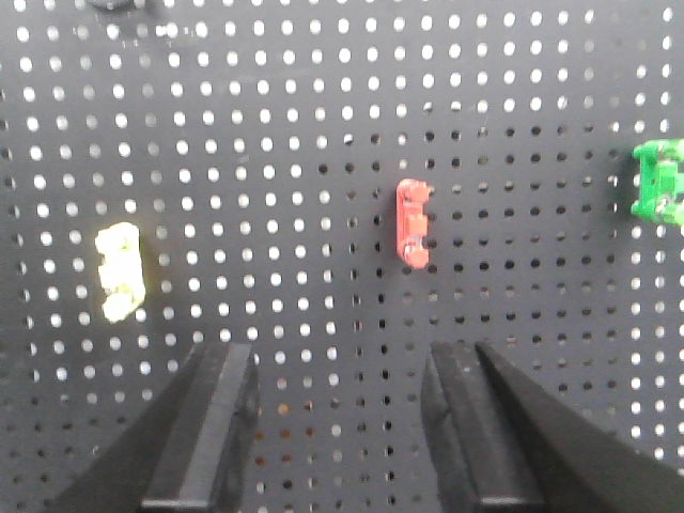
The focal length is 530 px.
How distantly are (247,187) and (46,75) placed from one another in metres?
0.129

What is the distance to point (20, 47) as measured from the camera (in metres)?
0.302

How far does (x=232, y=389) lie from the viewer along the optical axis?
0.098 m

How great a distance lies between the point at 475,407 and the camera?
0.093 m

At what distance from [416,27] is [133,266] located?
0.216 metres

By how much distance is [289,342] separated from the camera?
1.083 feet

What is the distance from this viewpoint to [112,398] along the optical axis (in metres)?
0.325

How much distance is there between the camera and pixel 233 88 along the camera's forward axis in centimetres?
31.5

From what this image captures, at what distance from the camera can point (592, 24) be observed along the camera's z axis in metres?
0.323

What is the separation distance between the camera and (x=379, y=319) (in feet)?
1.092

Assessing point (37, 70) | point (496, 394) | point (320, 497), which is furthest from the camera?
point (320, 497)

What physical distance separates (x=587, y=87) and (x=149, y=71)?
263 mm

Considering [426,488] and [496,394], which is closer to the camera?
[496,394]

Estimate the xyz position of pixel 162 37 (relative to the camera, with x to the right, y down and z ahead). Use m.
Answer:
(-0.103, -0.117, 0.309)

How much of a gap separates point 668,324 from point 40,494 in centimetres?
41.1

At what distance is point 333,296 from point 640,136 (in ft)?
0.711

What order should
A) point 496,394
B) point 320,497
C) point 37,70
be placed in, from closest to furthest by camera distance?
point 496,394 → point 37,70 → point 320,497

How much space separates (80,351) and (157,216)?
9.4cm

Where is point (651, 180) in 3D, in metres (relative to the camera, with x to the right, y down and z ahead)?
(0.187, -0.036, 0.321)

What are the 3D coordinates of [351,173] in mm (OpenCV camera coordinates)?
(6, -41, 323)

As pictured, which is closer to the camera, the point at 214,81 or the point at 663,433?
the point at 214,81

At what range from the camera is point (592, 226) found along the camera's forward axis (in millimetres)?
338
